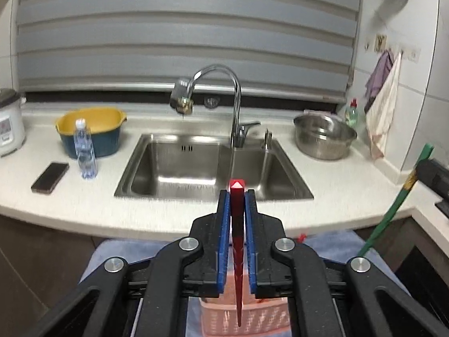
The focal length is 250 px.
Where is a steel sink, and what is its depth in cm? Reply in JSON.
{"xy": [212, 169], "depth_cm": 103.0}
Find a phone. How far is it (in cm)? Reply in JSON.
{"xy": [50, 177], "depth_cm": 58.0}
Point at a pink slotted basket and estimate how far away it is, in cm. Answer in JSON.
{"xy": [248, 317], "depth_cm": 29.5}
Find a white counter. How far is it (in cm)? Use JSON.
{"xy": [173, 208], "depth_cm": 58.7}
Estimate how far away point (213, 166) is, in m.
1.025
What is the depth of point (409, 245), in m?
0.660
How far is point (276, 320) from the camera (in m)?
0.318
